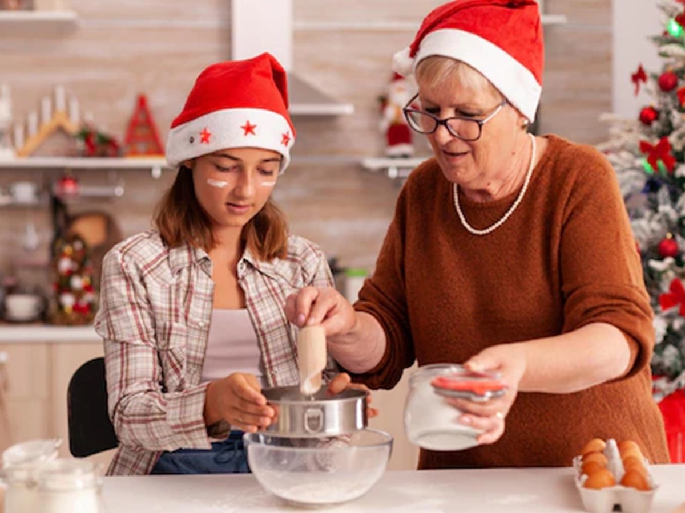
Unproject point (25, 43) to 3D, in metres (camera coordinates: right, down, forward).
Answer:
(-1.26, -0.85, 4.13)

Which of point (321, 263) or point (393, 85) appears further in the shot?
point (393, 85)

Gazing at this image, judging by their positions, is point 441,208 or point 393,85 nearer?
point 441,208

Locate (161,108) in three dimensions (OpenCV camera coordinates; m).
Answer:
(-0.73, -0.60, 4.19)

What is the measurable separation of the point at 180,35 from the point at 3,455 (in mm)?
3145

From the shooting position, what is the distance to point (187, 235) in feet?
6.16

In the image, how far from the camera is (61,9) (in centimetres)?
405

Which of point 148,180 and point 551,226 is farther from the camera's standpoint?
point 148,180

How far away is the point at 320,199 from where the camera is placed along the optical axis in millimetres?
4313

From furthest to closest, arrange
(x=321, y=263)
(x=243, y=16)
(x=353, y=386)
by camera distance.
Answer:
(x=243, y=16), (x=321, y=263), (x=353, y=386)

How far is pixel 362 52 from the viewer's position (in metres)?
4.27

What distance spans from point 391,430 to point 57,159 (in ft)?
5.35

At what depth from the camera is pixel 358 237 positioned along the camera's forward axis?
4.34 metres

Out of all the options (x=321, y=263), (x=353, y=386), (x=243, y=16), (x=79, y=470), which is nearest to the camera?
(x=79, y=470)

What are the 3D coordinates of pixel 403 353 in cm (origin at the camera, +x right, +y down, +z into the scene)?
(11, 17, 184)

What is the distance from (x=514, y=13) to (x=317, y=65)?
8.71 feet

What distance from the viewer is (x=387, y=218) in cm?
434

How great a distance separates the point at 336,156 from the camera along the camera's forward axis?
14.1 ft

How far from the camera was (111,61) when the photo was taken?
417 centimetres

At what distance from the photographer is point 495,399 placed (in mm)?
1276

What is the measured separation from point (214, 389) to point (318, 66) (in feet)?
9.49

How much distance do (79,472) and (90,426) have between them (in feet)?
2.48

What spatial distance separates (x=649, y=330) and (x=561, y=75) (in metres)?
3.01
